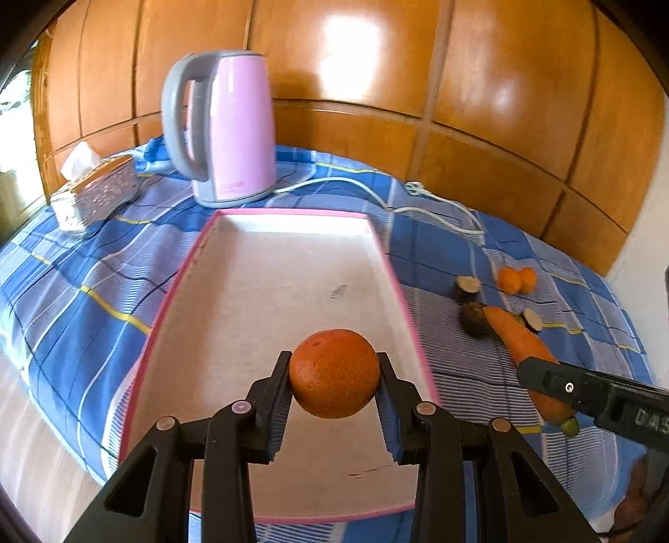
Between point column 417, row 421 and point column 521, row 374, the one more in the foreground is point column 417, row 421.
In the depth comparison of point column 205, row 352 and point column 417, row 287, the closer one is point column 205, row 352.
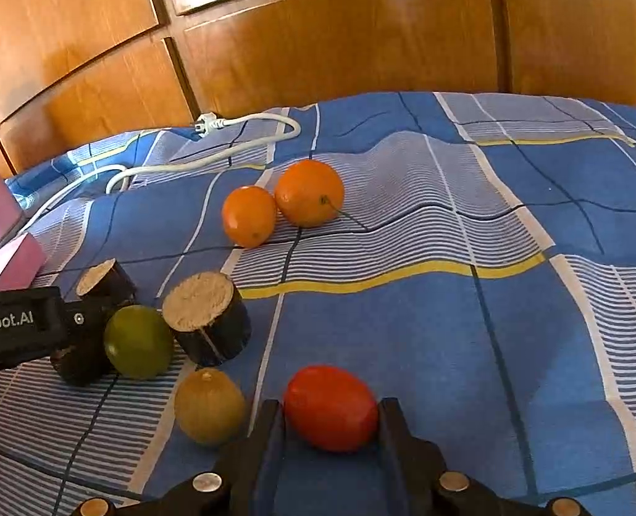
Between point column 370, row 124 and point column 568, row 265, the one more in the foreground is point column 568, row 265.
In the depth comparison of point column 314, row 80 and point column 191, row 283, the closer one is point column 191, row 283.
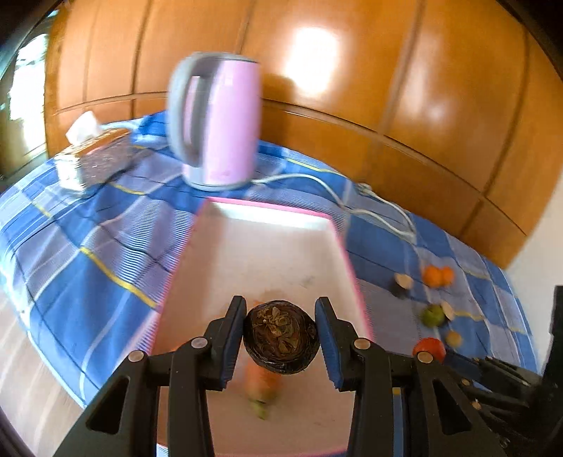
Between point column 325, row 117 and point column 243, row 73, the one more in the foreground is point column 243, row 73.
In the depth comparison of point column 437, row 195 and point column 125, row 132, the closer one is point column 125, row 132.
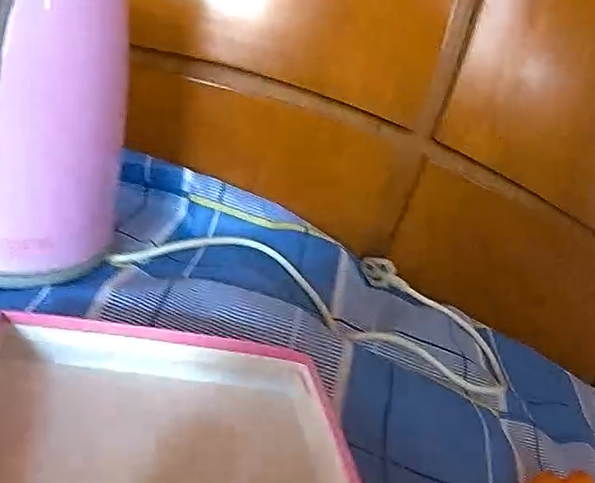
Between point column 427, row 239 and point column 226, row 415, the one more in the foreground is point column 226, row 415.
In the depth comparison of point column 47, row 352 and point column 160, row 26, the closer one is point column 47, row 352.
